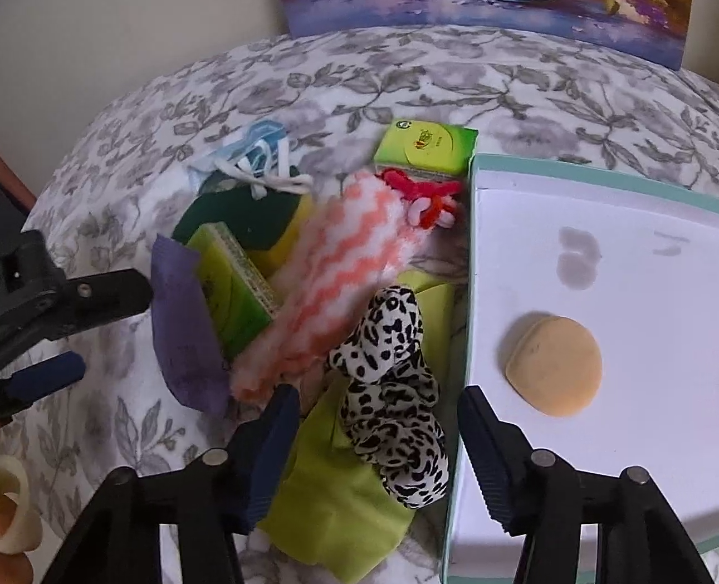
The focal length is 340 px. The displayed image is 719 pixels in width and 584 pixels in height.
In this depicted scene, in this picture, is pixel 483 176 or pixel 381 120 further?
pixel 381 120

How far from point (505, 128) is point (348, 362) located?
229 millimetres

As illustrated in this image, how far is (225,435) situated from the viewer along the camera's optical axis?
17.9cm

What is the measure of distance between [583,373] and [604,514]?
0.10m

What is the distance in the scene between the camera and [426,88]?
27.9cm

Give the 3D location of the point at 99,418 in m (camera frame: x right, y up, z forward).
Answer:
(-0.208, -0.098, 0.200)

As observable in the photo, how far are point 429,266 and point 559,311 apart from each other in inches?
3.20

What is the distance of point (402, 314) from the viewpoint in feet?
0.44

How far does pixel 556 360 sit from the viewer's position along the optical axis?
143 mm

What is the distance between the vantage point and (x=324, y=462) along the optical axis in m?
0.14

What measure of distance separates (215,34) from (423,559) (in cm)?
71.8

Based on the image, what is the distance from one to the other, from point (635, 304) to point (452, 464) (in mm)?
147

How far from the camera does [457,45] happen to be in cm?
31.4

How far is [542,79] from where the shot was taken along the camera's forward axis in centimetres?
25.9

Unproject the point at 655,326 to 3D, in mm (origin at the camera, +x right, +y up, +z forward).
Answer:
(178, -20, 149)

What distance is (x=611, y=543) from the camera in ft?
0.14

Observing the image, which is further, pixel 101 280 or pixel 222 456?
pixel 101 280

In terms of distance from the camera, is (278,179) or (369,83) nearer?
(278,179)

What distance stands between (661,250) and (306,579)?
30.2 cm

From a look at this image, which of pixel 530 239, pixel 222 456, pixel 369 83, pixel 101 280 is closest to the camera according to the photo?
pixel 222 456

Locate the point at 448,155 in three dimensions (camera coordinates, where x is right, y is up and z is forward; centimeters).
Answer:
(5.7, 8.9, 20.4)

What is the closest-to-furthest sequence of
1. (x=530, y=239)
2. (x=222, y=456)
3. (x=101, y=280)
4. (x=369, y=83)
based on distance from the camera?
1. (x=222, y=456)
2. (x=101, y=280)
3. (x=530, y=239)
4. (x=369, y=83)

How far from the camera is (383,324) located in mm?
128
